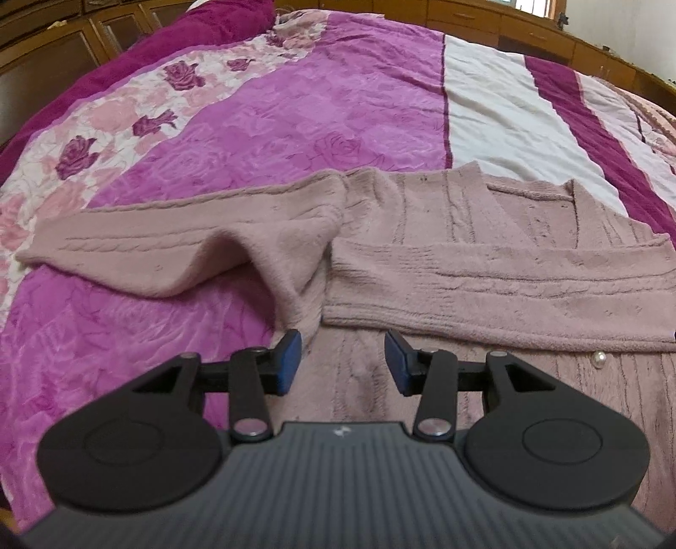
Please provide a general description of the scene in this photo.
A knitted pale pink garment lies spread out with one sleeve extended to the left and the other folded across its front. Beneath it is colourful fabric with purple, white and floral sections, and wooden furniture is visible in the background. A black gripper with two blue-tipped fingers is in the foreground.
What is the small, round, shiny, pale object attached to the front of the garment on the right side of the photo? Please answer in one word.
Button
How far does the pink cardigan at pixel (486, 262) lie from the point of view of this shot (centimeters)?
23.1 cm
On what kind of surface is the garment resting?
The garment is resting on a multicoloured fabric cover with floral patterns and stripes.
